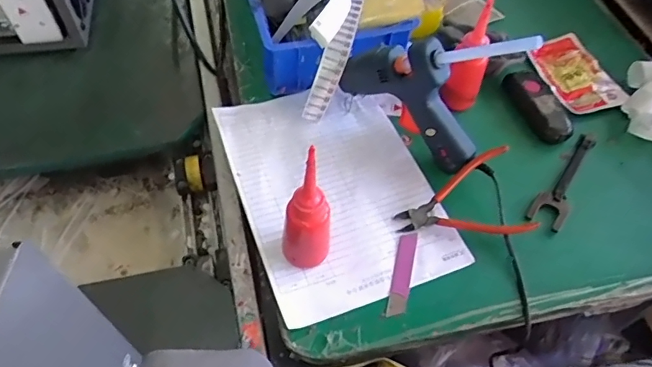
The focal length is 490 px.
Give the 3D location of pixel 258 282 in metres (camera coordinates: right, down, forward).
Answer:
(-0.072, 0.105, 0.518)

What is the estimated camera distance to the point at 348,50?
596mm

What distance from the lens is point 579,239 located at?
21.06 inches

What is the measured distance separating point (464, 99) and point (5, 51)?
63.4 cm

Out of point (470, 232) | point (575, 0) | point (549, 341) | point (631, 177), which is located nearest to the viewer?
point (470, 232)

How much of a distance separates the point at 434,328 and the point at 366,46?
1.132 feet

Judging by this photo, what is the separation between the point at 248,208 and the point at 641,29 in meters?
0.699

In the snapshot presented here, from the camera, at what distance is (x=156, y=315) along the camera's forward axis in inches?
18.53

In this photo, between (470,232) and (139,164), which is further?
(139,164)

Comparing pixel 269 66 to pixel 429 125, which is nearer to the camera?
pixel 429 125

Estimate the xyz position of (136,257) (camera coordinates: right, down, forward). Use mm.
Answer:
(-237, 92, 615)

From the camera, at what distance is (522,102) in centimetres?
63.3

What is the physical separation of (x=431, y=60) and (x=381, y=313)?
0.262 m

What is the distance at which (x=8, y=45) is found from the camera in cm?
68.1

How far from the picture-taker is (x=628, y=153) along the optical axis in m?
0.612

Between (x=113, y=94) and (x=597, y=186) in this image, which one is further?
(x=113, y=94)

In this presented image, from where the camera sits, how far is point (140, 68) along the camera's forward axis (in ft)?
2.237

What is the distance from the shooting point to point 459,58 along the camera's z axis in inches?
18.95

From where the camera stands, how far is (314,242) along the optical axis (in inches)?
18.46

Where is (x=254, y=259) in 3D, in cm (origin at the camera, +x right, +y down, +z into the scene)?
(-7.6, 8.1, 52.2)

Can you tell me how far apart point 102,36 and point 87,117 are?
0.132 meters

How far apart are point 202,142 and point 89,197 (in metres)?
0.167

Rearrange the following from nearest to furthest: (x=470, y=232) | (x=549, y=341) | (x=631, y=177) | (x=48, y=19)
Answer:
(x=470, y=232), (x=631, y=177), (x=48, y=19), (x=549, y=341)
